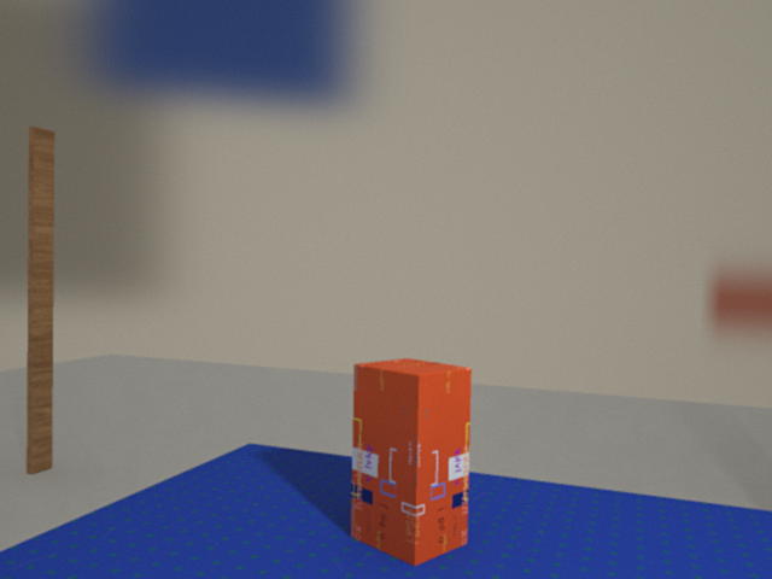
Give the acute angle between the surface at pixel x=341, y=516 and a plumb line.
90 degrees.
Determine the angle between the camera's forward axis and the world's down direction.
88 degrees.
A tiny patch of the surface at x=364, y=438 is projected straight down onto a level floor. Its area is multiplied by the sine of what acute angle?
0 degrees.
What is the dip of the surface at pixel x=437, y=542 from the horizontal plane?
90 degrees.
